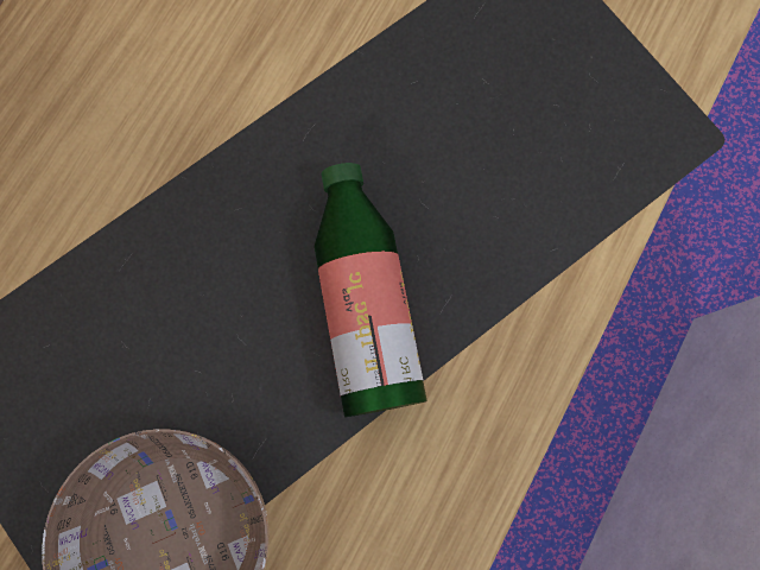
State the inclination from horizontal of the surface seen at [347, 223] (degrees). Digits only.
26
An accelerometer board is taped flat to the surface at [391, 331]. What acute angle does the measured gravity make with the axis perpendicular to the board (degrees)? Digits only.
26
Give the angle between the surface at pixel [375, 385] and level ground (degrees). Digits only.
9
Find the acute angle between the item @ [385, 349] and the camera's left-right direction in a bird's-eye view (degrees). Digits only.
79
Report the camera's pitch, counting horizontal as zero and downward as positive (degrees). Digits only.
79
